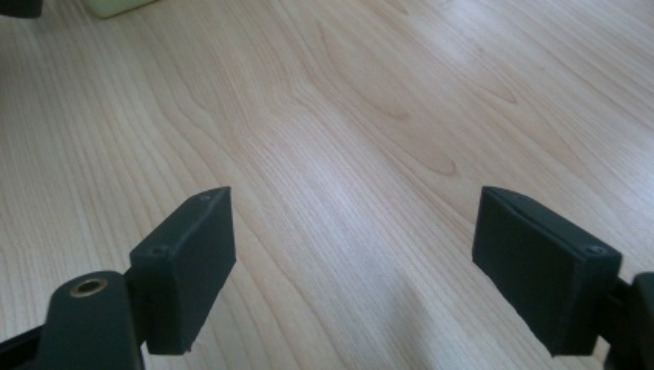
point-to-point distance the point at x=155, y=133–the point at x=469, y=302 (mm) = 179
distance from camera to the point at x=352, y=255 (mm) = 151
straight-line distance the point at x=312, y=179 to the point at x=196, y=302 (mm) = 103
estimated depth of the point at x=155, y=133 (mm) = 185
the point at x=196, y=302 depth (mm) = 73
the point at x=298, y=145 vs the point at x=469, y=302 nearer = point at x=469, y=302
